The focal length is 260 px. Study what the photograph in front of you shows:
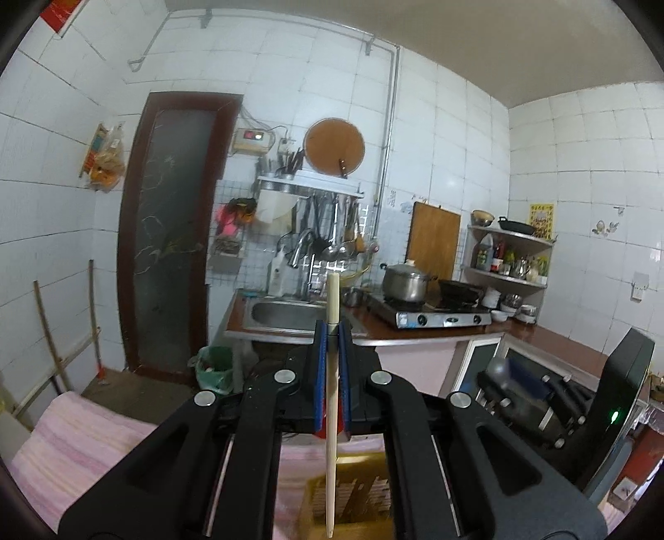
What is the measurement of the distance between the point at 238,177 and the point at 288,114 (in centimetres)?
47.4

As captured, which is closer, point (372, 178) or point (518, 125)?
point (372, 178)

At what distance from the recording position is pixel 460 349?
122.8 centimetres

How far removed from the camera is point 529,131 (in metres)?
1.564

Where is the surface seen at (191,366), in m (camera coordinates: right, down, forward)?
(-0.744, 0.538, 1.138)

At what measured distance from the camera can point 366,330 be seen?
107.9 centimetres

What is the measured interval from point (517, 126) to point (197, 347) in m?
3.197

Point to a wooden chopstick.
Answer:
(331, 395)

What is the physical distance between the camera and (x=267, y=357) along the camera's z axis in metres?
1.012

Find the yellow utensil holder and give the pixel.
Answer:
(353,494)

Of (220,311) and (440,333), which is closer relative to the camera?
(440,333)

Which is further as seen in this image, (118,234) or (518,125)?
(518,125)

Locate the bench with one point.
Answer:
[83, 449]

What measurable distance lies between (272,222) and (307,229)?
0.179 metres

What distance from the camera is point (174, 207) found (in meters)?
1.234

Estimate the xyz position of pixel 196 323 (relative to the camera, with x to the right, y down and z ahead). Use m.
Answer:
(-0.810, 0.352, 1.362)

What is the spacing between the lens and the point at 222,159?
1252 mm

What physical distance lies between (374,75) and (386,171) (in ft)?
2.351

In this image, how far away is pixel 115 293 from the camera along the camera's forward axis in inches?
46.53

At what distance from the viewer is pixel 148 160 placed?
1134mm
